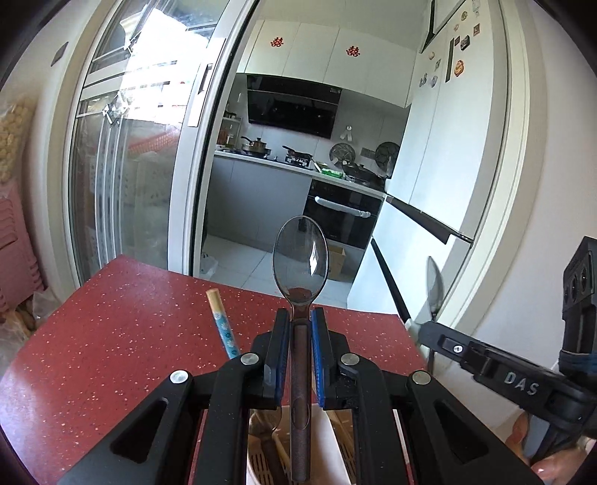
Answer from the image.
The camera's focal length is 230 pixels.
Q: Could you estimate how far the spot at 207,203 is from the camera? Roughly is fine.
A: About 1.93 m
Q: In terms of depth, which comes first from the camera: the spot at 496,288 or the spot at 266,375?
A: The spot at 266,375
Q: Would you say the spot at 425,137 is behind the spot at 408,156, depth-wise, from the camera's view? Return a boolean.
A: False
Q: what is the distance from camera to the spot at 281,64 minus the distance to the spot at 490,191
Roughly is fine.
A: About 1.08 m
